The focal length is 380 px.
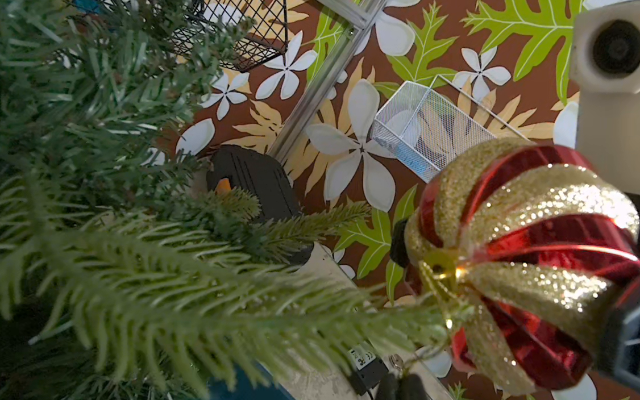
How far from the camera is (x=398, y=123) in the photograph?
0.71 meters

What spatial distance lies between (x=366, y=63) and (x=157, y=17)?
0.67 m

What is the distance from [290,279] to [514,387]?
67 mm

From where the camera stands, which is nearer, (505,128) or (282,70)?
(505,128)

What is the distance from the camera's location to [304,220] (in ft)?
0.73

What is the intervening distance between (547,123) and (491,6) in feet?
0.74

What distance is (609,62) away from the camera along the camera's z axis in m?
0.13

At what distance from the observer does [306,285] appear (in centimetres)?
10.2

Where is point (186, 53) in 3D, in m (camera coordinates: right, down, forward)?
(-0.051, -0.055, 0.163)

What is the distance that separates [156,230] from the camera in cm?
12.7

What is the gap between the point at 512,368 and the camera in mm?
94

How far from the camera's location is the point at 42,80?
146 millimetres

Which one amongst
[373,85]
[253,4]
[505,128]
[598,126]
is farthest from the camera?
[373,85]

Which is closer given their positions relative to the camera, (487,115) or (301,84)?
(487,115)

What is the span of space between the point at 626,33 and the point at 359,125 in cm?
70.1

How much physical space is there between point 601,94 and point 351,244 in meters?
0.73

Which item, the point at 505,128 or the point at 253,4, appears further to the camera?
the point at 505,128

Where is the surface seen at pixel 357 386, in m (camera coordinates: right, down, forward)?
(0.061, 0.260, 0.582)

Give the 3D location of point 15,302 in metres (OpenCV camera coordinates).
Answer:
(-0.066, 0.021, 0.103)

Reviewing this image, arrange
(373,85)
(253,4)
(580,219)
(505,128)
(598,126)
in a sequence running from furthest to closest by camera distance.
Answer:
(373,85) → (505,128) → (253,4) → (598,126) → (580,219)

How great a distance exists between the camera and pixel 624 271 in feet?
0.28

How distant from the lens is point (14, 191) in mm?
130

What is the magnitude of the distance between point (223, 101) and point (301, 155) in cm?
24.9
